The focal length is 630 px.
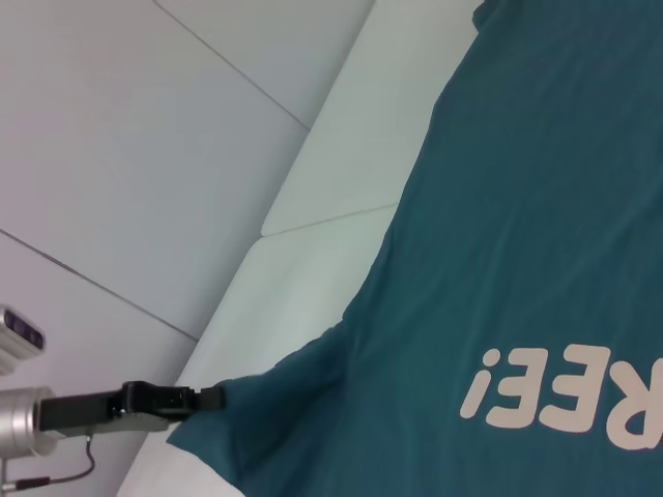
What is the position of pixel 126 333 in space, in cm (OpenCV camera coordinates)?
(-28.5, 11.3, 85.4)

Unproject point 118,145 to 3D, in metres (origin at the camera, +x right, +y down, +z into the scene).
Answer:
(-0.293, -0.141, 0.847)

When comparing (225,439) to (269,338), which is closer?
(225,439)

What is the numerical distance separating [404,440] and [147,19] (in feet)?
2.296

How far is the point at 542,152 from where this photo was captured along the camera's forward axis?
506mm

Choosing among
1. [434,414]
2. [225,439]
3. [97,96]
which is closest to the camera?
[434,414]

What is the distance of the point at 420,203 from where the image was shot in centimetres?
60.4

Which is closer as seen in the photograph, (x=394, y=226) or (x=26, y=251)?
(x=394, y=226)

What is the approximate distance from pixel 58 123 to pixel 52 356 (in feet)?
0.971

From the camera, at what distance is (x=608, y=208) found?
41.9 centimetres

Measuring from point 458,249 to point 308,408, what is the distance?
7.44 inches

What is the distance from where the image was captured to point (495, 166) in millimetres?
546

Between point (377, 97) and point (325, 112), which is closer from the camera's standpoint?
point (377, 97)

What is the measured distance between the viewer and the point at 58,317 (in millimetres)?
807

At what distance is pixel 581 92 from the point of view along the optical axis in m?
0.510

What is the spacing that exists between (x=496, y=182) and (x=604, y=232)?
0.135 metres

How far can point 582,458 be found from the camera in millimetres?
337

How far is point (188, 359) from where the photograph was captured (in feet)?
2.941

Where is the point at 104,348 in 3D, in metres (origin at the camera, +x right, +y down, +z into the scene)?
(-0.309, 0.130, 0.838)

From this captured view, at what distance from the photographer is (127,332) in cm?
85.5

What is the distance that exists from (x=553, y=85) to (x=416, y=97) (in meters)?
0.230

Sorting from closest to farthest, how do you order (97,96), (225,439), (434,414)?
(434,414) → (225,439) → (97,96)

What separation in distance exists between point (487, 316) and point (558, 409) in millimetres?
100
